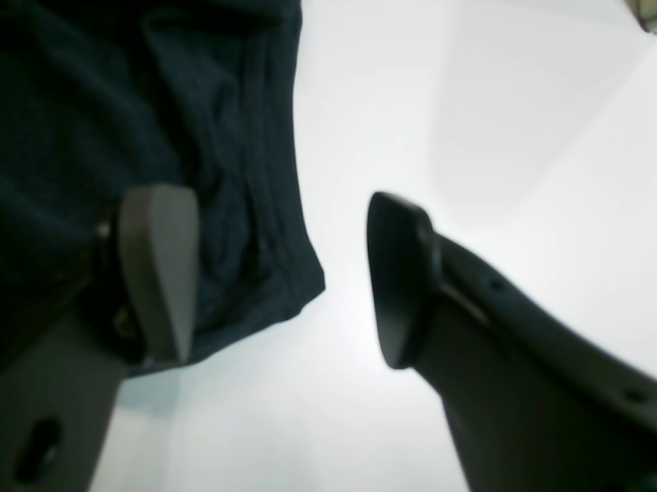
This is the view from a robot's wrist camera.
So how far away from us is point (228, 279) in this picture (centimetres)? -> 16.0cm
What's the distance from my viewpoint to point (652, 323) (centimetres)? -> 28.0cm
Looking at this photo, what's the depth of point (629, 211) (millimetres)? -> 298mm
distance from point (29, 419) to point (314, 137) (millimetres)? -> 177mm
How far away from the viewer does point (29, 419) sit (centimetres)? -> 5.8cm
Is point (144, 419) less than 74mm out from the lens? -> No
